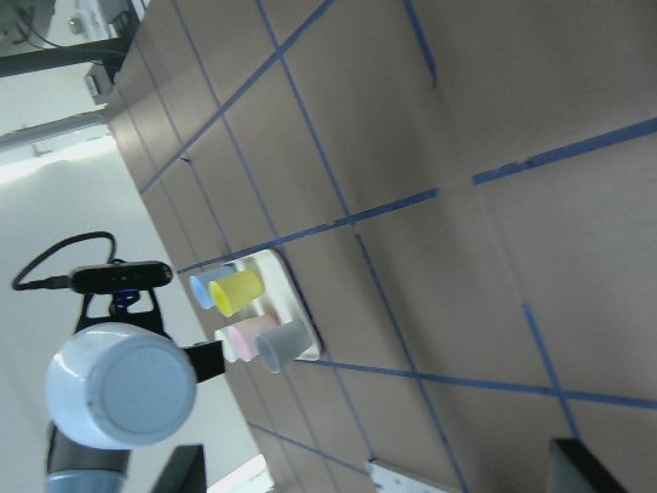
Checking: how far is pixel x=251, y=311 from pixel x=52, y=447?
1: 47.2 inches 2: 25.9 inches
2

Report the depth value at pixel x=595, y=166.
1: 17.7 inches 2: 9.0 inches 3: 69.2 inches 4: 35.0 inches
1

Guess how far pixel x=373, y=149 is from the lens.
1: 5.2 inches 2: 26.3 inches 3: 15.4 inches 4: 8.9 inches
2

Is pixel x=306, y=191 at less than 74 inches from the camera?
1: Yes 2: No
1

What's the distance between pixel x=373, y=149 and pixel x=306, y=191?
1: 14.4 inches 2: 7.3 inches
2

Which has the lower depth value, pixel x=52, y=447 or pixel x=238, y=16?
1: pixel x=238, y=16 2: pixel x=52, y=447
2

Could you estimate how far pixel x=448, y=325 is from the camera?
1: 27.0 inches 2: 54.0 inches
1

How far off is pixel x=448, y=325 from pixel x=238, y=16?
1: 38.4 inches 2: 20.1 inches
2

